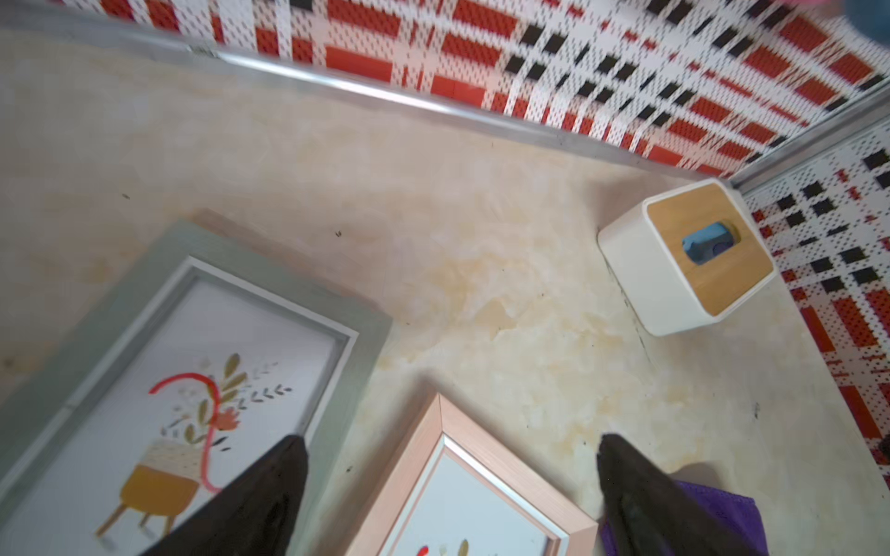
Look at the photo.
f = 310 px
Query: Which way, and how far, should the hand shift sideways to be centered on the purple cloth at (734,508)? Roughly is fine.
Result: right: 23 cm
Query: What's the approach distance from the fingertips to the purple cloth? Roughly is fine.
Result: 8 cm
